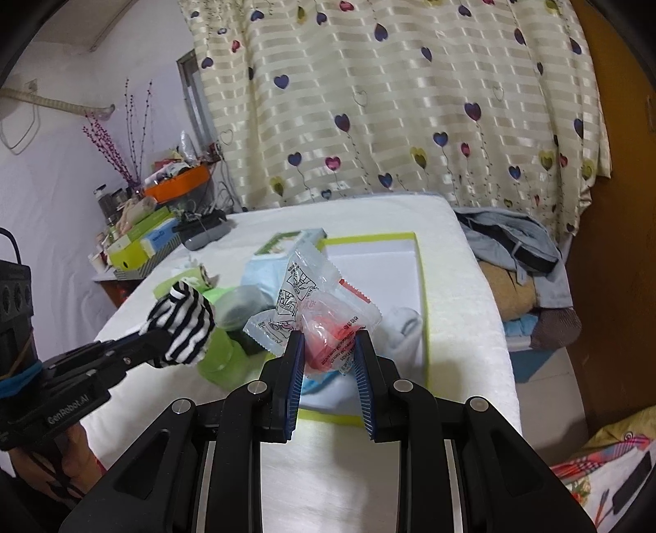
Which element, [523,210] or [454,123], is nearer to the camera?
[454,123]

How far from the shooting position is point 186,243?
59.9 centimetres

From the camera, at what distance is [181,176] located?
0.80m

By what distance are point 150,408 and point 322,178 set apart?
30.38 inches

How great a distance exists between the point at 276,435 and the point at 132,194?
4.510 feet

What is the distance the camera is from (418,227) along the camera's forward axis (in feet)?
1.46

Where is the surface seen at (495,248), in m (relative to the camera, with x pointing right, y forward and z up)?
(0.446, 0.555, 0.070)

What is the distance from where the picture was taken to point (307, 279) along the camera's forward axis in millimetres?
131

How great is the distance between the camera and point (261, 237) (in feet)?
1.89

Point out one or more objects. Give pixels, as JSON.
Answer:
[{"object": "clear packet", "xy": [323, 320]}]

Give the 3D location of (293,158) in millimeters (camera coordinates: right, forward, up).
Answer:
(-107, 749, 375)

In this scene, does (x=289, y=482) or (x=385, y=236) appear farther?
(x=385, y=236)

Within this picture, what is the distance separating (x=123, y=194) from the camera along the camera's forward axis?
3.346 ft

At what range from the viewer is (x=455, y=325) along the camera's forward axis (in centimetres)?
25.3

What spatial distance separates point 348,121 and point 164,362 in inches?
30.70

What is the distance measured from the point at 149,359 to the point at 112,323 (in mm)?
485

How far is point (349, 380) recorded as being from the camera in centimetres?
23.1

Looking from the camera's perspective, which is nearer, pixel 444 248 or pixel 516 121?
pixel 444 248
